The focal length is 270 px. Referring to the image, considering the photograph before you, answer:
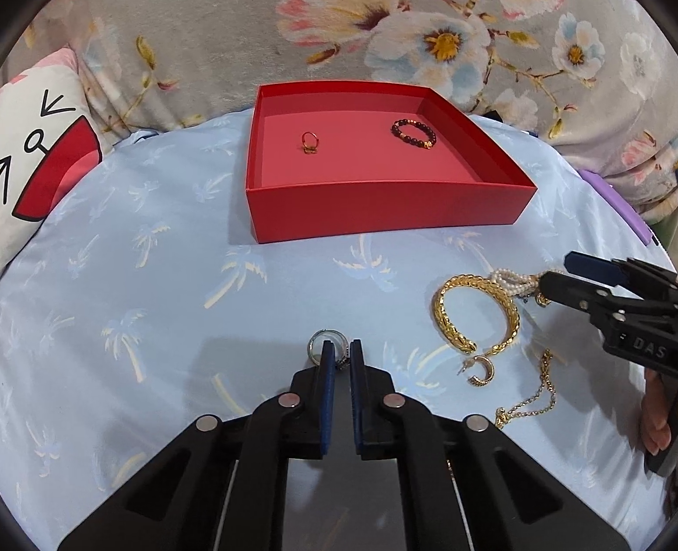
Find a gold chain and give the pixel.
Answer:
(532,399)

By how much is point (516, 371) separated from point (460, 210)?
126 mm

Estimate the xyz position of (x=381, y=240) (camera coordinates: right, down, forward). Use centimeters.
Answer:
(3.0, -2.6, 19.2)

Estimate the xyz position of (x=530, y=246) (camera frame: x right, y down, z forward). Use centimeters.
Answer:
(17.9, -2.8, 20.4)

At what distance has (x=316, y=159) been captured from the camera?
0.25m

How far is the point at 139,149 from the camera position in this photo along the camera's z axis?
0.902ft

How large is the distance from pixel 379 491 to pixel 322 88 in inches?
15.72

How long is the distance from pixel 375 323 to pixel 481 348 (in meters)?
0.07

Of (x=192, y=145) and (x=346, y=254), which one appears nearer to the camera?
(x=346, y=254)

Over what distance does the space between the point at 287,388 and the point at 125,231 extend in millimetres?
209

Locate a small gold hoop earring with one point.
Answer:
(482, 370)

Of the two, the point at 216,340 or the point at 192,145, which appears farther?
the point at 192,145

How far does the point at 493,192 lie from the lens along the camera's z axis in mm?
179

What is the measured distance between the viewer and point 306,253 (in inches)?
7.05

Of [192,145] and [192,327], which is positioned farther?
[192,145]

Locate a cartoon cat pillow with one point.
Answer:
(31, 169)

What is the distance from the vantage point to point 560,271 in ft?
0.61

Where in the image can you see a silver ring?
[321,342]

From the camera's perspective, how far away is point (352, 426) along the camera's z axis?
10.8cm

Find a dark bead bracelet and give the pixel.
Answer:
[414, 133]

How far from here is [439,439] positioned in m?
0.06

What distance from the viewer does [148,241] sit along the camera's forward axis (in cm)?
18.1

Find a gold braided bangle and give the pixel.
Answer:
(475, 314)
